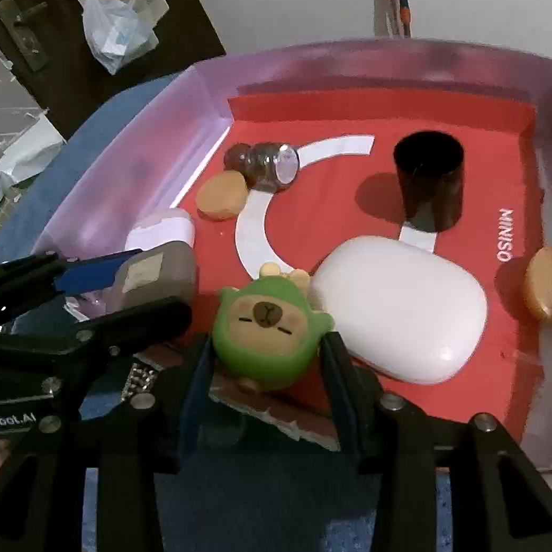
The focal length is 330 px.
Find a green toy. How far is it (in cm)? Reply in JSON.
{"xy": [265, 334], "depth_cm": 10.8}
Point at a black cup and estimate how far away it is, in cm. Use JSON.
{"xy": [427, 159], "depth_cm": 15.1}
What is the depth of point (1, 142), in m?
0.537
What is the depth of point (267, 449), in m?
0.133
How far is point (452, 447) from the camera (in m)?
0.062
